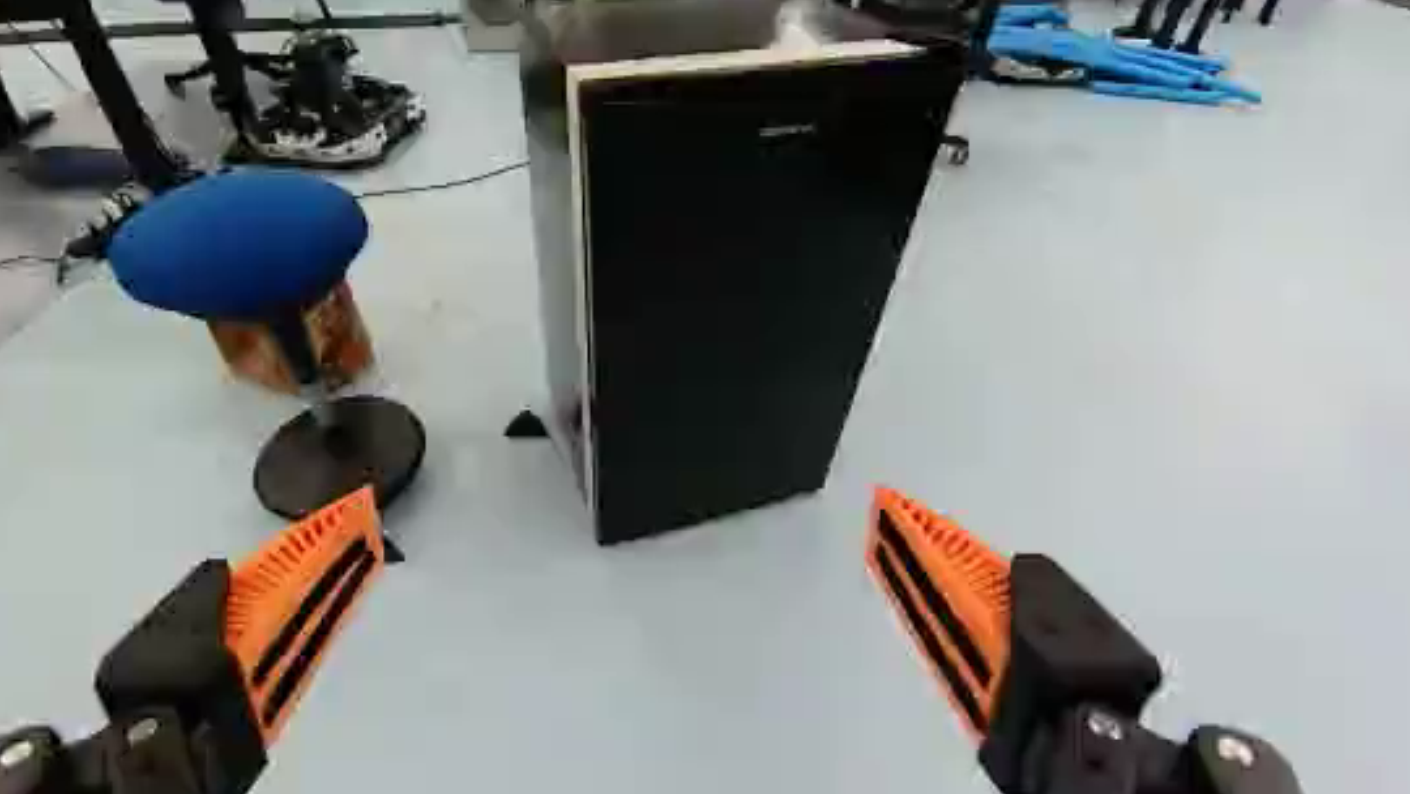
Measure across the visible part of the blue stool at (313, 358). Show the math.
Physical size: about 57.7 cm
Edges: (199, 181), (400, 493)
Size in the image = sqrt((400 - 199)^2 + (493 - 181)^2) = 371 px
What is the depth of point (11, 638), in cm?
97.9
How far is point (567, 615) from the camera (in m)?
1.010
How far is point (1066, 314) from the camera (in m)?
1.642
